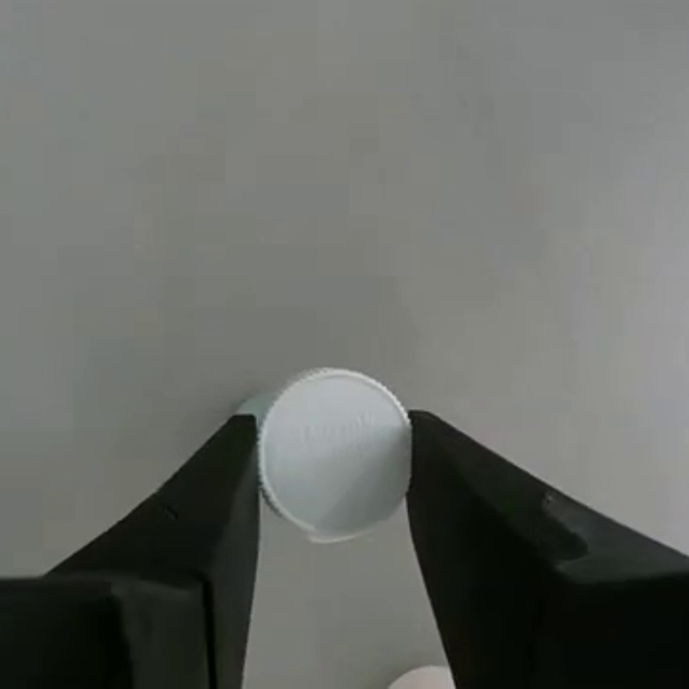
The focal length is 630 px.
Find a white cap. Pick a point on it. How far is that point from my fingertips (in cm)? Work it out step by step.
Where the fingertips would meet: at (344, 446), depth ≈ 10.9 cm
White cap: at (332, 418), depth ≈ 8.9 cm
Ahead = object depth - fingertip depth = 8.9 - 10.9 = -2.0 cm
Right of the fingertips ≈ -0.4 cm
Down from the fingertips ≈ -0.7 cm
Total distance = √(ahead² + right² + down²) = √((-2.0)² + (-0.4)² + (-0.7)²) = 2.2 cm
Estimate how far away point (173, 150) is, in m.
0.155
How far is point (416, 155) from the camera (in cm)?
16.7
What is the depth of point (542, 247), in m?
0.171
